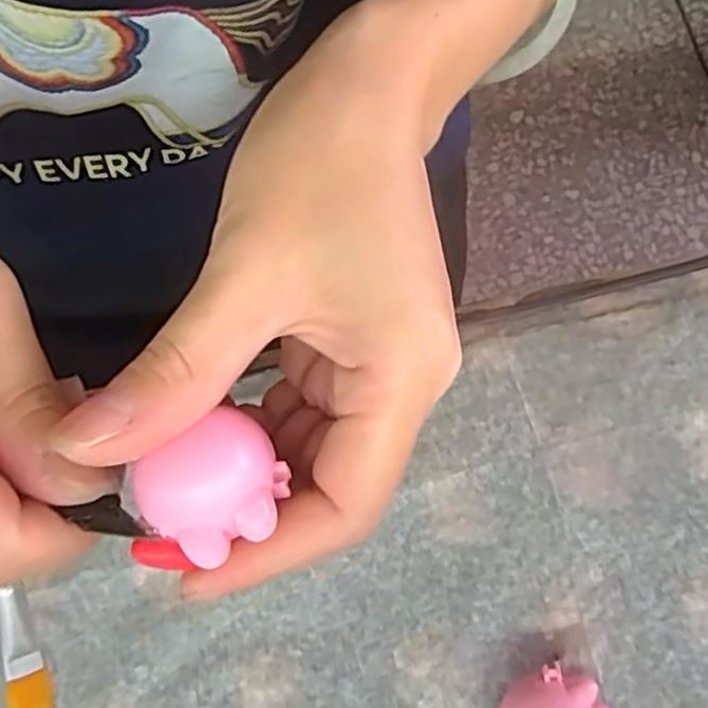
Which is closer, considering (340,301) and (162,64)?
(340,301)

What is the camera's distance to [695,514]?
10.03 inches

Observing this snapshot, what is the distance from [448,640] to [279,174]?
6.66 inches

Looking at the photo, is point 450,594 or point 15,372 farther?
point 450,594

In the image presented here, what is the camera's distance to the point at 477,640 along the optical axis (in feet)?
0.815

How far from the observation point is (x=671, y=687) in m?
0.246

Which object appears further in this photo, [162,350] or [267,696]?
[267,696]

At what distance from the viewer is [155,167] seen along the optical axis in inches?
11.43

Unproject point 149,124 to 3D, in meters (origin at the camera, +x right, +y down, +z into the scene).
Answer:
(-0.072, -0.082, 0.266)

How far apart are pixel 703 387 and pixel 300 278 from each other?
0.176 metres

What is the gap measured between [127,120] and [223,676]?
193 millimetres

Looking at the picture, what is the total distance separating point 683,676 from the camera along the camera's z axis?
0.808 ft

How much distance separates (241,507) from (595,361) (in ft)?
0.528

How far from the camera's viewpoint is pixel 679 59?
116.4 centimetres

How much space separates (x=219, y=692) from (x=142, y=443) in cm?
14.1

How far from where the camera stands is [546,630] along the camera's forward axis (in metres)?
0.249

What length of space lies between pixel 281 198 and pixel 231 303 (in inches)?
0.94

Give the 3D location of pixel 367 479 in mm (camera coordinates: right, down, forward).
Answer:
(3, 25, 152)

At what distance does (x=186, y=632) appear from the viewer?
0.251m

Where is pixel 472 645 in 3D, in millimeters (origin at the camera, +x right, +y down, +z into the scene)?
(40, 96, 248)

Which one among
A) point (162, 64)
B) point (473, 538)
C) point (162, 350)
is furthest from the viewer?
point (473, 538)

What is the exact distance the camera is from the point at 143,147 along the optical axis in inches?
11.09

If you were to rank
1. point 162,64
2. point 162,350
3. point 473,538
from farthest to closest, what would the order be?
point 473,538 > point 162,64 > point 162,350
